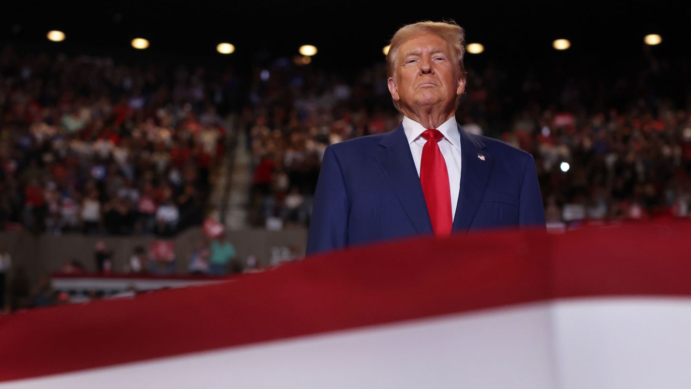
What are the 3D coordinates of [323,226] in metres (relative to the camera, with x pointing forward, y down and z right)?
(2.19, 0.08, -0.06)

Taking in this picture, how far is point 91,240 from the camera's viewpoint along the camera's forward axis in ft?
42.4

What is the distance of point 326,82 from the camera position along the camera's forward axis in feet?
65.9

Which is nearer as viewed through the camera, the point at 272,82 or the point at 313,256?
the point at 313,256

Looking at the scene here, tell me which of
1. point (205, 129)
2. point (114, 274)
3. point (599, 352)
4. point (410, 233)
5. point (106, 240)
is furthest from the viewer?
point (205, 129)

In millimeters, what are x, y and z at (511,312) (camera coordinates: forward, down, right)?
(1112, 152, 213)

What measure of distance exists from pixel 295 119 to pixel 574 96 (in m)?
5.89

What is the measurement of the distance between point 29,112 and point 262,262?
6479 mm

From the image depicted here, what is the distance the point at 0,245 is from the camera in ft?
39.8

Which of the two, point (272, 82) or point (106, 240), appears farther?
point (272, 82)

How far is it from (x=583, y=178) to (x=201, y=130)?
715 cm

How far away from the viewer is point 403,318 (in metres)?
1.16

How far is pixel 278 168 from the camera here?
14178 millimetres

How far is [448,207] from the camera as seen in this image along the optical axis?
2182 millimetres

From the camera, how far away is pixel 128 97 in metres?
18.5

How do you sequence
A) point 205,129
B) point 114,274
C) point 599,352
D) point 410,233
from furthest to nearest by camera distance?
point 205,129
point 114,274
point 410,233
point 599,352

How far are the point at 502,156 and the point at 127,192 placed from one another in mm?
11825

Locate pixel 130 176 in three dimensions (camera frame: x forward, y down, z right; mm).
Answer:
(14157, -289, -3519)

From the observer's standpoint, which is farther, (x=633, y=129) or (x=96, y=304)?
(x=633, y=129)

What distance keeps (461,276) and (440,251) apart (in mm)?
43

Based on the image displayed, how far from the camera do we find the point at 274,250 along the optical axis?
12551mm

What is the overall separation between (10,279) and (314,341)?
39.6 ft

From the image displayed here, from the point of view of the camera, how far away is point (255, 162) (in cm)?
1462
